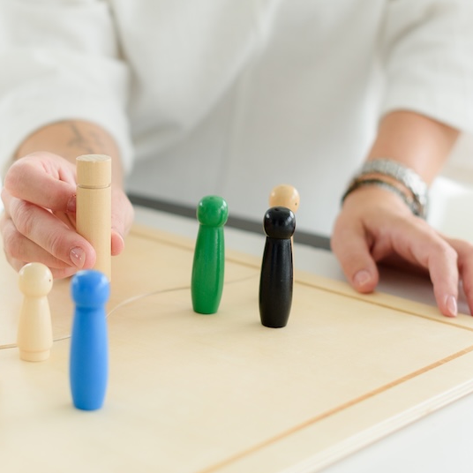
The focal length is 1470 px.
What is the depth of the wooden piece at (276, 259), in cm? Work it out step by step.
Opposite edges: (279, 206), (274, 327)
True size ≈ 9.0 cm
Size in pixels = √((279 − 274)² + (327 − 206)²) = 121 px
Depth = focal length × true size ÷ size in pixels = 1470 × 9.0 ÷ 121 = 109.3 cm
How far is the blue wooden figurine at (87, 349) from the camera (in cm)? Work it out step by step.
Opposite edges: (90, 269), (88, 410)
True size ≈ 8.9 cm
Size in pixels = √((90 − 88)² + (410 − 269)²) = 141 px
Depth = focal length × true size ÷ size in pixels = 1470 × 8.9 ÷ 141 = 92.8 cm
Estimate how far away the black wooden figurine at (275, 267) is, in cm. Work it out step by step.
Opposite edges: (280, 206), (273, 328)
True size ≈ 9.0 cm
Size in pixels = √((280 − 273)² + (328 − 206)²) = 122 px
Depth = focal length × true size ÷ size in pixels = 1470 × 9.0 ÷ 122 = 108.4 cm
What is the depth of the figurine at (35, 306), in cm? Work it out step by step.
Opposite edges: (35, 262), (35, 362)
True size ≈ 6.9 cm
Size in pixels = 362 − 262 = 100 px
Depth = focal length × true size ÷ size in pixels = 1470 × 6.9 ÷ 100 = 101.4 cm
